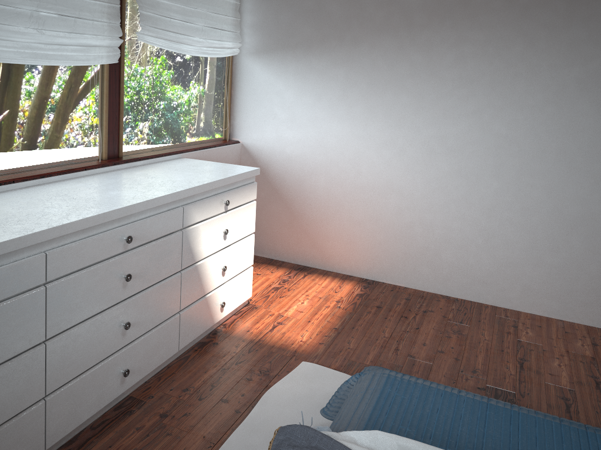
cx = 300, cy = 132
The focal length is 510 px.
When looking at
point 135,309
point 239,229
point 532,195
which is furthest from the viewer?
point 532,195

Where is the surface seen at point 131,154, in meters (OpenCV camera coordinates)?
(-1.04, 0.14, 3.15)

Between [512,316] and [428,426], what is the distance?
1846mm

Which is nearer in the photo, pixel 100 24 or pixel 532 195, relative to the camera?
pixel 100 24

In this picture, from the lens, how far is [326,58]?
3796mm

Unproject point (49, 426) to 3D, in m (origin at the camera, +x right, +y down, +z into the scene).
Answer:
(-0.91, 1.06, 1.85)

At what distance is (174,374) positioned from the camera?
8.07 feet

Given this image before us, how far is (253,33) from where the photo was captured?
13.2 feet

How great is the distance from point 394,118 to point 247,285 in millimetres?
1517

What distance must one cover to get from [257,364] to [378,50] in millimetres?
2184

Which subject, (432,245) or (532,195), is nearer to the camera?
(532,195)

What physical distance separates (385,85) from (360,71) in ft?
0.68

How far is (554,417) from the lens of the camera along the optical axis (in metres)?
1.82

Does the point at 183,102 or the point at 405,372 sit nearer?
the point at 405,372

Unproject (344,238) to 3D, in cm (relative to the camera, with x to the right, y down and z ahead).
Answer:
(33, 80, 384)

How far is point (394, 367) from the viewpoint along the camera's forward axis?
2.63 m

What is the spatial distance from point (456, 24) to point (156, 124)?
209cm

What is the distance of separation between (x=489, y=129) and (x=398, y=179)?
2.32 feet

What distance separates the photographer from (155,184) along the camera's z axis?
256 centimetres

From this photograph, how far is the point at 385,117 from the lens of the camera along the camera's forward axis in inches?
144

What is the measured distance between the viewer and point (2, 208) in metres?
1.98

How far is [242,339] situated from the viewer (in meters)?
2.82

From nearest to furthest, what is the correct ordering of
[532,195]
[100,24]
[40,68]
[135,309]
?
[135,309], [40,68], [100,24], [532,195]
